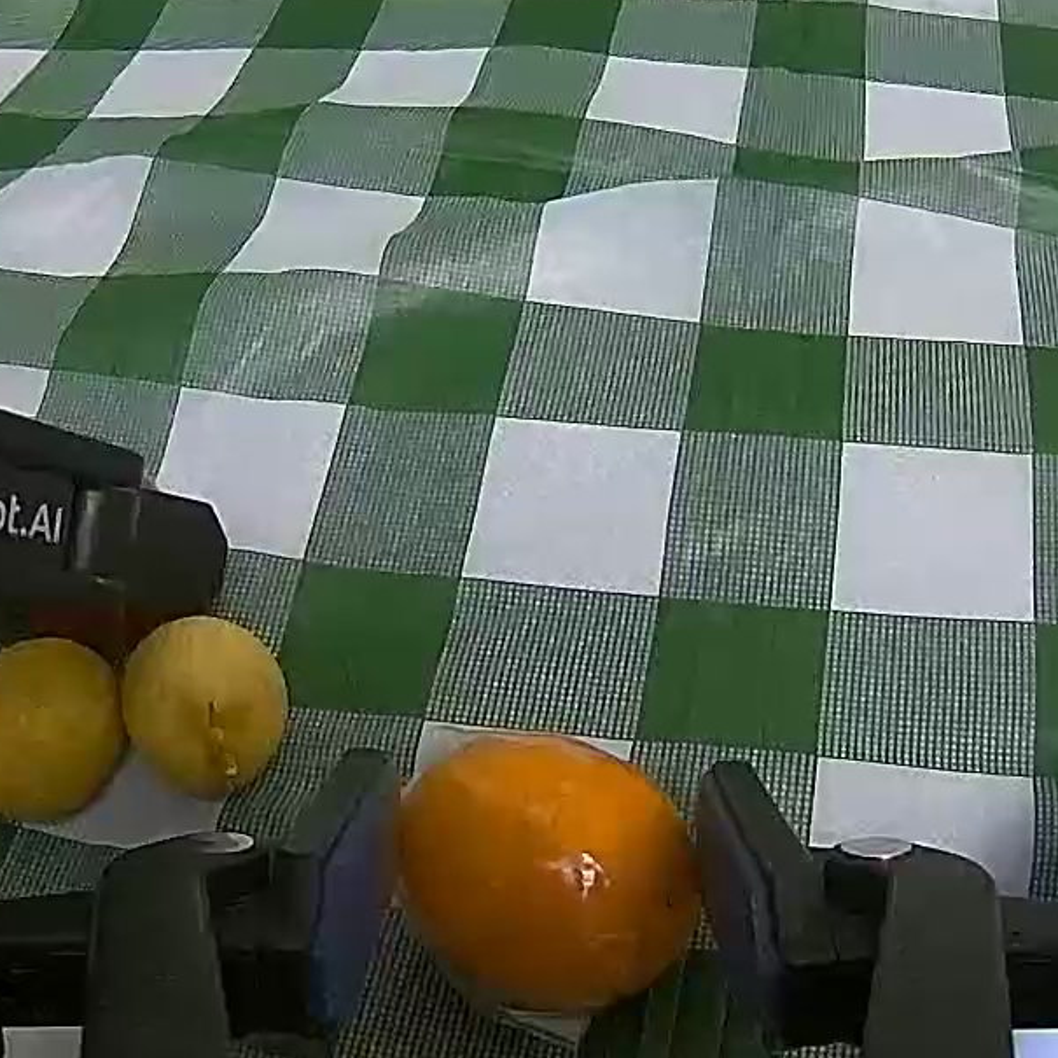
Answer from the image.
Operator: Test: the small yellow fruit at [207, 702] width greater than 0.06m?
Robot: No
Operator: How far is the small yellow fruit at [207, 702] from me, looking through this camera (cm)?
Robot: Roughly 18.5cm.
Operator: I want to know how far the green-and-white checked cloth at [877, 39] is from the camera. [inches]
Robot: 11.6in.
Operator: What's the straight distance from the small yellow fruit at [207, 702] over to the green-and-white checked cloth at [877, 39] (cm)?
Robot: It comes to 21.7cm.
